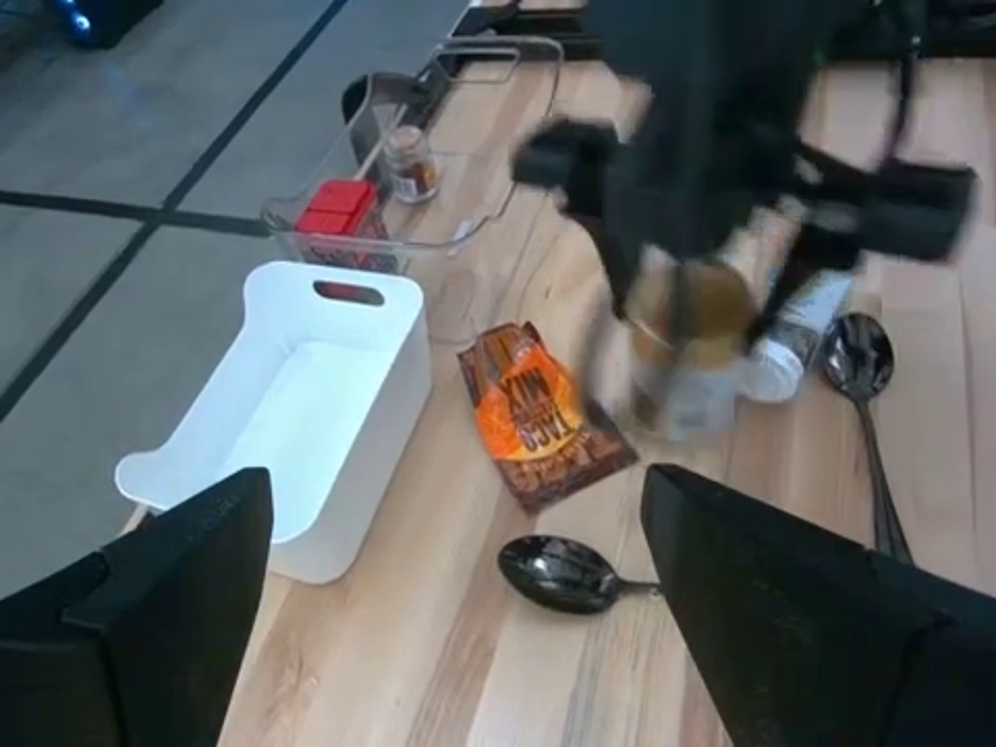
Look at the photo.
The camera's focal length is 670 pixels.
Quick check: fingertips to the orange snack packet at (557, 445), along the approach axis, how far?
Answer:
300 mm
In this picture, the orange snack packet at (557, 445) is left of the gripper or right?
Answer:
right
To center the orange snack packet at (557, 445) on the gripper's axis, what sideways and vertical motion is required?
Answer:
86 mm right, 133 mm down
